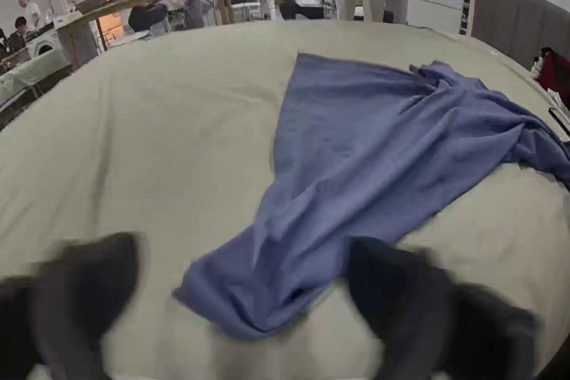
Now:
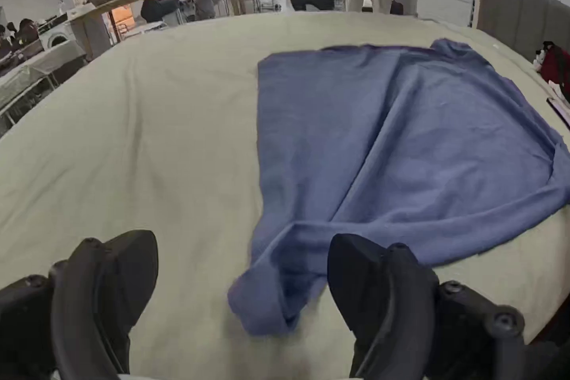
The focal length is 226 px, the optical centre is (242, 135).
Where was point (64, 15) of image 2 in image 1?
[51, 23]
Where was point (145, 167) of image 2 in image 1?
[113, 217]
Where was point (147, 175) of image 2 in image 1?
[114, 229]
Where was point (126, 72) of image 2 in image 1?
[104, 89]
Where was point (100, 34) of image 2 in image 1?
[87, 43]
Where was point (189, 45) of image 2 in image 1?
[172, 59]
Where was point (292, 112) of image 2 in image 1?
[287, 149]
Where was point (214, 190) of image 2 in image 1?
[192, 258]
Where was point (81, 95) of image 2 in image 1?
[56, 114]
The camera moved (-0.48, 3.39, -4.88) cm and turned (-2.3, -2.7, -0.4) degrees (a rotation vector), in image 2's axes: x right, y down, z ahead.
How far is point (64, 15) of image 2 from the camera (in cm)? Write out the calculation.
In image 1: (51, 23)
Lens distortion: too large to triangulate
Estimated depth ≈ 160.6 cm
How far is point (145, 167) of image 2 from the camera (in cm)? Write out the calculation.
In image 1: (113, 217)
Lens distortion: too large to triangulate
Estimated depth ≈ 24.3 cm
